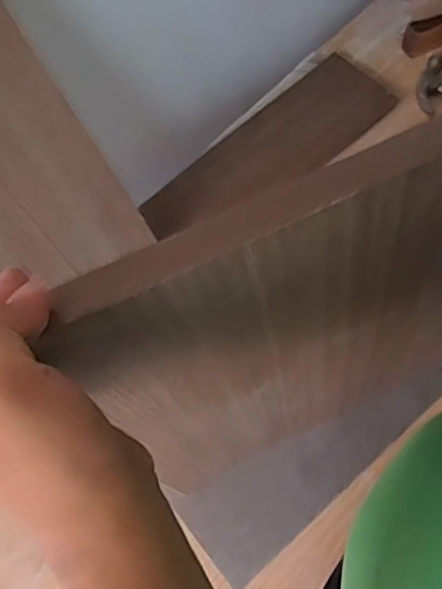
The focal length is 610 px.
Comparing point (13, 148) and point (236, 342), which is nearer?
point (236, 342)

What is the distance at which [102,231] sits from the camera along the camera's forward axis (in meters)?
0.78

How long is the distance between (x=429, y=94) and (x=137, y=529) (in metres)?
0.85

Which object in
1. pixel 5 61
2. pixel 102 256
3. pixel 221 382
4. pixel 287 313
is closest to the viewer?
pixel 287 313

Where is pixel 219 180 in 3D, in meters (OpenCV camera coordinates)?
(-0.002, -0.160, 0.862)

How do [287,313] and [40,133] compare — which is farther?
[40,133]

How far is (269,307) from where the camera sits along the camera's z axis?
342mm

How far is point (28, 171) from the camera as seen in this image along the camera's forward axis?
690 mm

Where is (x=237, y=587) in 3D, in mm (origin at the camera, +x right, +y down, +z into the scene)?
(20, 347, 714)

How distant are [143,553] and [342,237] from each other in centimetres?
16.9

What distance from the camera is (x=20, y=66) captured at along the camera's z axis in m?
0.62

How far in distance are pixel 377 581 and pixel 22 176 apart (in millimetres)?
558

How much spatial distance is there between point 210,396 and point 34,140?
39.3cm

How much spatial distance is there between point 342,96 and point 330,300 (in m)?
0.65

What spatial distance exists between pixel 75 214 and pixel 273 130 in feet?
1.14

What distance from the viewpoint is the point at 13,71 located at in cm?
62.2

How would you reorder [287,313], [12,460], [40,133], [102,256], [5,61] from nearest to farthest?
[12,460]
[287,313]
[5,61]
[40,133]
[102,256]

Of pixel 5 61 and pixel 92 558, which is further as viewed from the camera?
pixel 5 61

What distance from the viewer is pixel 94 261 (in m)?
0.79

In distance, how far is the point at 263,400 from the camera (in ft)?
1.64

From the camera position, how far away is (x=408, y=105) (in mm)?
914

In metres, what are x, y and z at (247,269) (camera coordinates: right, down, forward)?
(0.013, -0.012, 0.286)

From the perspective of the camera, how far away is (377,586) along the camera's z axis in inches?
12.33
